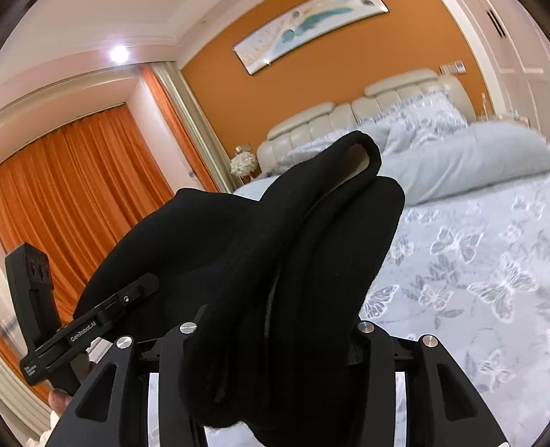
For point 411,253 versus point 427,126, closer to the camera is point 411,253.
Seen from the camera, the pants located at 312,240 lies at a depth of 89 mm.
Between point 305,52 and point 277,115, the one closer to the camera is point 305,52.
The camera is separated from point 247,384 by 61 mm.
